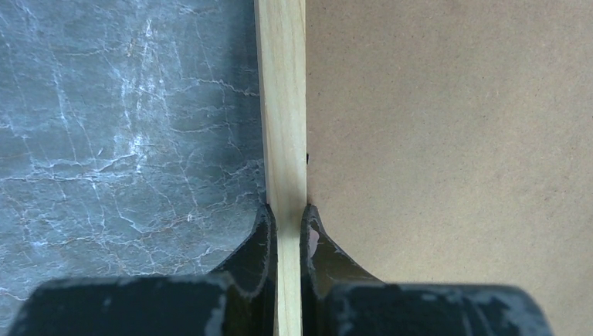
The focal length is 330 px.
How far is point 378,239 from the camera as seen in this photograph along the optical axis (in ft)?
0.547

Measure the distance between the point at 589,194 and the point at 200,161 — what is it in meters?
0.209

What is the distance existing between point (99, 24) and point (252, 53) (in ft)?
0.170

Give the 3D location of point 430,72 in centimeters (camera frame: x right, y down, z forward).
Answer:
(5.4, -3.8, 13.3)

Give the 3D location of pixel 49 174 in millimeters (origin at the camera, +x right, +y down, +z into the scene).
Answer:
(-96, 2, 128)

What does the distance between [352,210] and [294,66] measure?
0.073 meters

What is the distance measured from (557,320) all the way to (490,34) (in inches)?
8.54

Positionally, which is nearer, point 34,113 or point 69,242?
point 34,113

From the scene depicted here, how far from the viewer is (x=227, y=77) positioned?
0.417 ft

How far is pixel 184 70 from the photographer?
0.404ft

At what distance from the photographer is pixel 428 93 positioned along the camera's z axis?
137 mm

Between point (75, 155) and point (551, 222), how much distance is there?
9.46 inches

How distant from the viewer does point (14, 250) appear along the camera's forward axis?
0.453ft

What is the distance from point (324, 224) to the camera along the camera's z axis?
0.156 meters

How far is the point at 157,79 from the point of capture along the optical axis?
122mm

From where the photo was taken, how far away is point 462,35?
130 millimetres

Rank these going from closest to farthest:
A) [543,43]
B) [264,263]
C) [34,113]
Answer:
[264,263], [34,113], [543,43]

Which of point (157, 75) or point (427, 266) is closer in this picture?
point (157, 75)

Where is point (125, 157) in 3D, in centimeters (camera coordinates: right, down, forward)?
(-6.8, -0.4, 13.2)

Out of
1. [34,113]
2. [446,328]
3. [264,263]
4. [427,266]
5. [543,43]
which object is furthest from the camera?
[427,266]

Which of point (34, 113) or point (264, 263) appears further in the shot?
point (34, 113)

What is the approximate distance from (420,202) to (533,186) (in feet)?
0.214

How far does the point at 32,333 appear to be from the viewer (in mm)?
31
